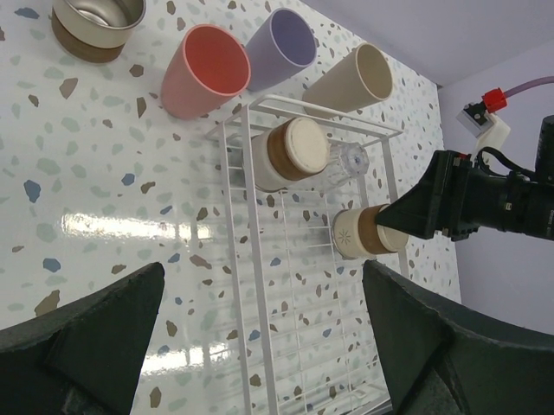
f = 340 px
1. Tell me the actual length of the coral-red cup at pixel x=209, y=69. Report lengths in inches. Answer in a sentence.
In the real world, the longest dimension of the coral-red cup at pixel x=209, y=69 is about 4.4 inches.
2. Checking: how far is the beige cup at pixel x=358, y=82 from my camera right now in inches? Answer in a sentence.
In camera coordinates, the beige cup at pixel x=358, y=82 has a depth of 18.4 inches.
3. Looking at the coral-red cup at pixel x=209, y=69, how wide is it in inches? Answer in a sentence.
A grasp on the coral-red cup at pixel x=209, y=69 requires a jaw opening of about 2.9 inches.
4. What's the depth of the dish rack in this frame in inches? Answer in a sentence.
The camera sees the dish rack at a depth of 19.5 inches.
